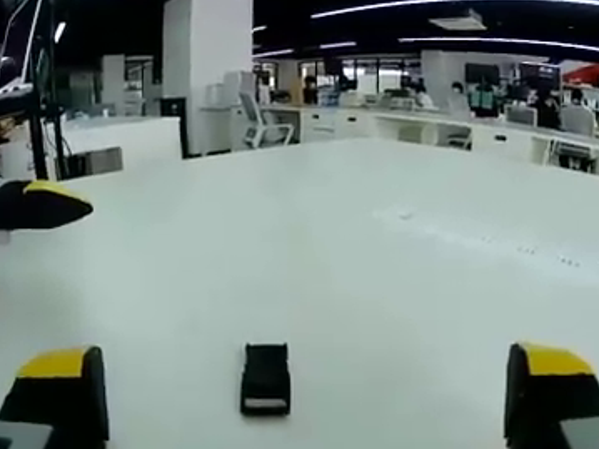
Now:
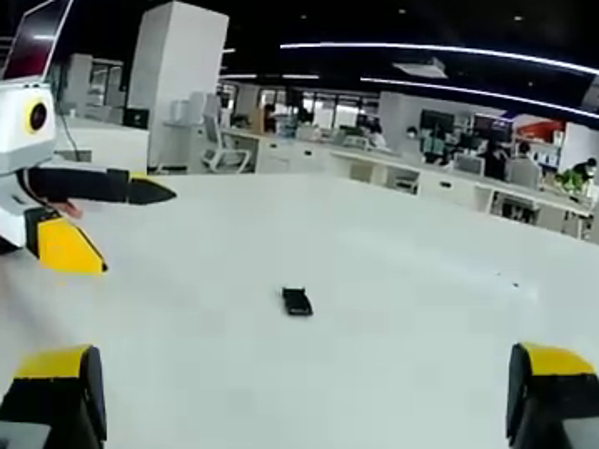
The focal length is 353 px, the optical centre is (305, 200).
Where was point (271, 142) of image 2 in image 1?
[313, 113]
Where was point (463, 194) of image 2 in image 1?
[520, 146]
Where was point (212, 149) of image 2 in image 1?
[253, 127]
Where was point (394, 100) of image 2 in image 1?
[435, 58]
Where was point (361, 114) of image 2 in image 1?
[404, 75]
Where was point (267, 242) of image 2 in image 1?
[279, 238]
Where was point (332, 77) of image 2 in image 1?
[370, 42]
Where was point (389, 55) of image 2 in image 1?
[424, 12]
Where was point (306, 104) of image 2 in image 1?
[346, 72]
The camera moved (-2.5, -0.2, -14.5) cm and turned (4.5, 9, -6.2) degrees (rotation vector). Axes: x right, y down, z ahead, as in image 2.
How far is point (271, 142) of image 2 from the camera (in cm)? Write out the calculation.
Same point in image 1: (313, 113)
Lens distortion: small
Corrected for the turn = (313, 113) rotated by (-4.5, -9, 6.2) degrees = (265, 140)
Disparity in x = 265 - 271 = -6 px, too small to triangulate
Estimated depth ≈ 327.3 cm
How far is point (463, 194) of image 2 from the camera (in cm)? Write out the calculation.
Same point in image 1: (520, 146)
Lens distortion: too large to triangulate
Estimated depth ≈ 226.3 cm
